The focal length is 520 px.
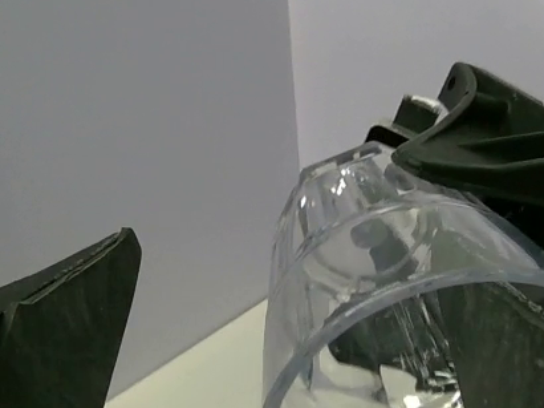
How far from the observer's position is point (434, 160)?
0.496 feet

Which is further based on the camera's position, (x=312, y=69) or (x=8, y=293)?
(x=312, y=69)

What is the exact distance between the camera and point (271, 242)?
1055 millimetres

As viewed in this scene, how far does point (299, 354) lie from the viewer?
11.0 centimetres

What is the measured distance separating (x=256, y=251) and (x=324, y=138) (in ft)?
0.846

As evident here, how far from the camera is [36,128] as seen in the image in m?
0.681

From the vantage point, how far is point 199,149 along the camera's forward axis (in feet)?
2.888

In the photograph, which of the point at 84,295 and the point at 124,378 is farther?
the point at 124,378

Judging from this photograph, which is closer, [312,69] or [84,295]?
[84,295]

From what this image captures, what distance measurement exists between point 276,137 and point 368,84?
21.1cm

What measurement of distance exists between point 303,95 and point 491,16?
391 mm

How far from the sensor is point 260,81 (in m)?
0.950

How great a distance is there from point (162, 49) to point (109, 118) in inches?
5.36

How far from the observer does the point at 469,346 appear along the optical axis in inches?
4.64

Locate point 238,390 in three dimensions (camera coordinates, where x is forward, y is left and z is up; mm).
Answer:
(851, 53, -298)

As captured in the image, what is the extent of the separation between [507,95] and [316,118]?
0.806 m

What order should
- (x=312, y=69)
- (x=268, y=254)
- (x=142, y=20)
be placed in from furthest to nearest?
(x=268, y=254)
(x=312, y=69)
(x=142, y=20)

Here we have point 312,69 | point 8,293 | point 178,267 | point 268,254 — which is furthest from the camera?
point 268,254

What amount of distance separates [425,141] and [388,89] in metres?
0.746

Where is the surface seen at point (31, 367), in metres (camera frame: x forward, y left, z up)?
(0.097, 0.043, -0.029)

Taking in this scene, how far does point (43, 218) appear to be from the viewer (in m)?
0.712

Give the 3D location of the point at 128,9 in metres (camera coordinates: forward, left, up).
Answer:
(0.738, 0.204, 0.275)

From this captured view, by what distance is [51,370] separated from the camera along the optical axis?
0.104 m
